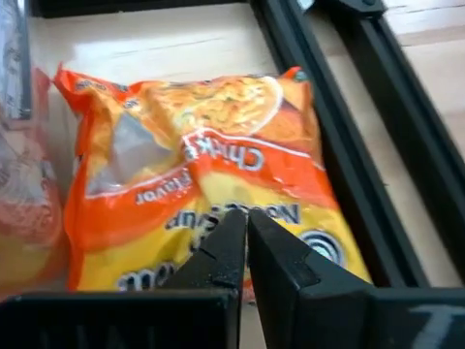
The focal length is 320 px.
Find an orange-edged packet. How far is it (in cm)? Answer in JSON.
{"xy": [204, 184], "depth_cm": 12.2}
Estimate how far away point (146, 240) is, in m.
0.115
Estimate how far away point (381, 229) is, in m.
0.163
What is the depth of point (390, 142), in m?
0.192
